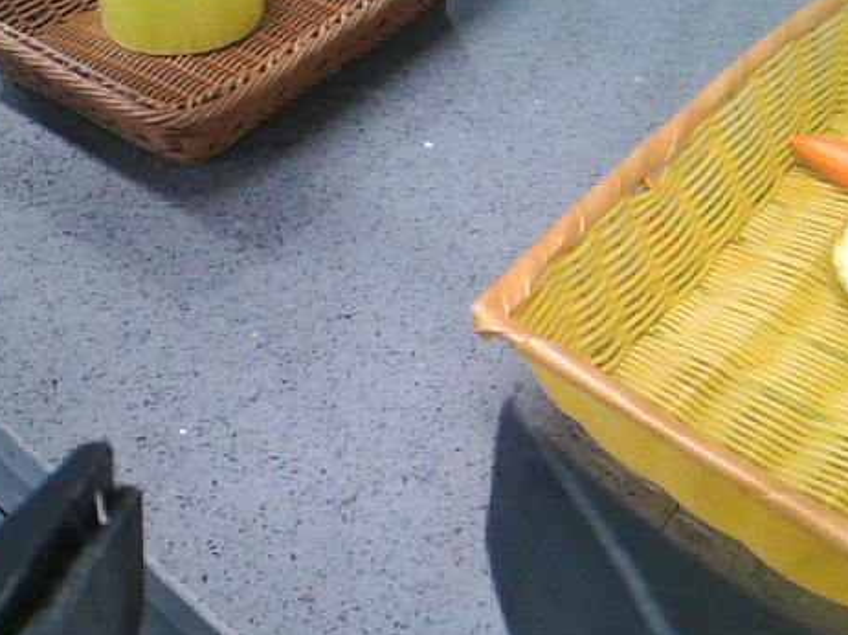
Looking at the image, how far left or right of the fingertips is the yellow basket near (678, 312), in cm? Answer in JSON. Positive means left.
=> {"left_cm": -17.4}
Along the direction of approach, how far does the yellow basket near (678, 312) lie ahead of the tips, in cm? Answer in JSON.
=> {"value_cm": 28.8}
